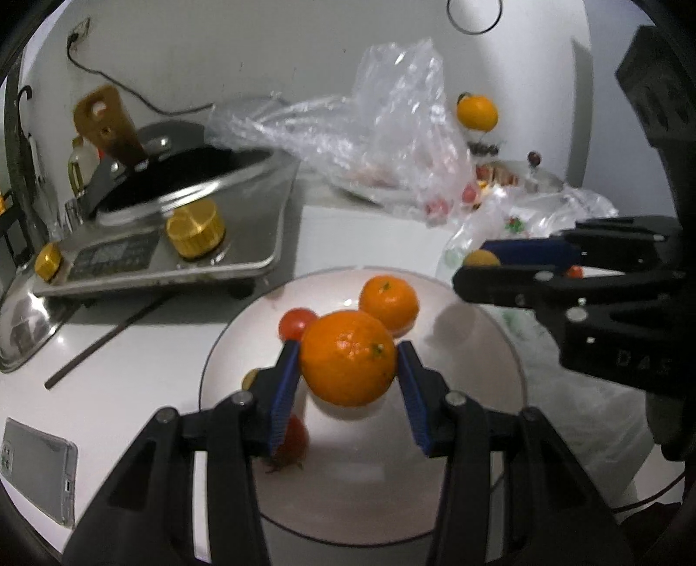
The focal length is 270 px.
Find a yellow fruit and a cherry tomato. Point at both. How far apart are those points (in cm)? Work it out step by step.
Yellow fruit: at (477, 112), depth ≈ 43.7 cm
Cherry tomato: at (293, 323), depth ≈ 16.0 cm
Difference in the image plane ≈ 49.6 cm
Depth difference = 43.7 − 16.0 = 27.7 cm
Distance = √(difference in the image plane² + depth difference²) = √(49.6² + 27.7²) = 56.8 cm
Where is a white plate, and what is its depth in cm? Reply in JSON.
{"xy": [366, 486], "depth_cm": 10.0}
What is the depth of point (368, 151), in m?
0.33
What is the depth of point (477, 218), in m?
0.26
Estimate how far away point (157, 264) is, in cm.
15.6
